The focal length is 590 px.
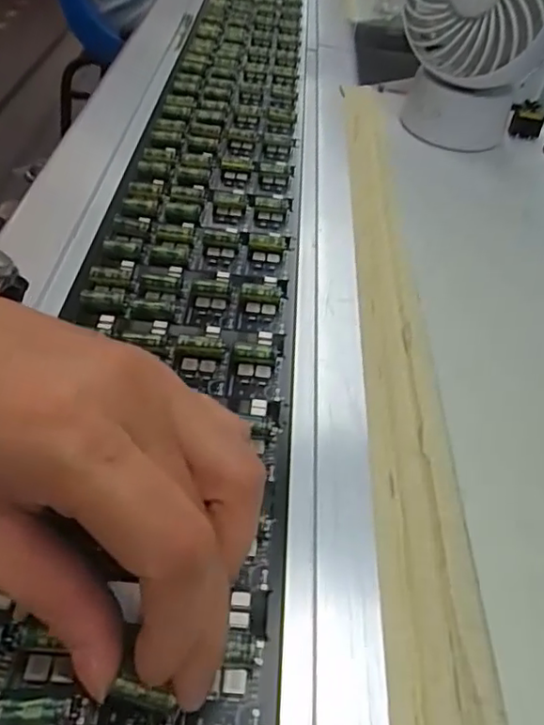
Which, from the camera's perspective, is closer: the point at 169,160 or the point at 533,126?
the point at 169,160

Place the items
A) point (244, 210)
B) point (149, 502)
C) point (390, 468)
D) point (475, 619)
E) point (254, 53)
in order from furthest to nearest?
point (254, 53)
point (244, 210)
point (390, 468)
point (475, 619)
point (149, 502)

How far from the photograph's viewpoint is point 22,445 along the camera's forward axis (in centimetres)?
13.7

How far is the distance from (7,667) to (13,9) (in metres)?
2.615

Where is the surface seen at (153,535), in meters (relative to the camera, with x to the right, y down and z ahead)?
(-0.027, 0.040, 0.141)

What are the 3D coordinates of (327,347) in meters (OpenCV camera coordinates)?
(0.026, -0.008, 0.277)

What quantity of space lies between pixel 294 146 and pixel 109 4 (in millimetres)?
932

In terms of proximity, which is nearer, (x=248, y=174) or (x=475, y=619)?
(x=475, y=619)

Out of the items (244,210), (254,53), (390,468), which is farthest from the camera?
(254,53)

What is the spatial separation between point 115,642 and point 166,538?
0.168ft

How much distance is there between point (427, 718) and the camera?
0.179 m

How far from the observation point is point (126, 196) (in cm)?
34.5

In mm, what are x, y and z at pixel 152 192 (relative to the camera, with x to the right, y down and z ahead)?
(-72, -103, 353)

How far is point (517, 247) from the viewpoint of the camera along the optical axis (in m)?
0.373

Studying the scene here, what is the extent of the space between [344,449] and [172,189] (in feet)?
0.667

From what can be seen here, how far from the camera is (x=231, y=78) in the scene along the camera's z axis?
468mm

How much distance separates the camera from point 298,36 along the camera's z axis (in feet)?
1.814

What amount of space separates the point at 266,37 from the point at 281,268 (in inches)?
13.18

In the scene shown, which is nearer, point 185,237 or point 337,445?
point 337,445

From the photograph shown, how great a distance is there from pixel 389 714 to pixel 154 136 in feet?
1.168

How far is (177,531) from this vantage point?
0.143 meters

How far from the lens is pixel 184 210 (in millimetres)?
345

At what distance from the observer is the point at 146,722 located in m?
0.184
